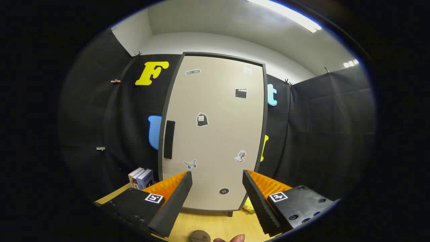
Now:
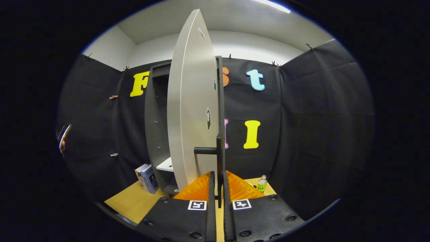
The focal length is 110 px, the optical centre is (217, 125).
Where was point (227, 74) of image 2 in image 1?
hidden
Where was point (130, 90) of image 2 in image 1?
[136, 78]
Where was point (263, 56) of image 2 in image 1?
[276, 72]
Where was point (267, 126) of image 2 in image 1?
[272, 142]
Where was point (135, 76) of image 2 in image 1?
[146, 63]
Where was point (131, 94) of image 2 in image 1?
[136, 83]
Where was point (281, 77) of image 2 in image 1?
[291, 95]
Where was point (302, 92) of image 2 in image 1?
[311, 112]
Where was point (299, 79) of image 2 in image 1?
[310, 100]
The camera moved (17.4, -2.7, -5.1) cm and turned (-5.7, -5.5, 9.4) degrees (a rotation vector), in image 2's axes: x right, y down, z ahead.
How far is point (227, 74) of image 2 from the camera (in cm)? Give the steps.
Match in image 1: hidden, so can't triangulate
Depth ≈ 95.7 cm
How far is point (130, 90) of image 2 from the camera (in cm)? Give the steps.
Match in image 1: (136, 78)
Lens distortion: too large to triangulate
Depth ≈ 79.7 cm
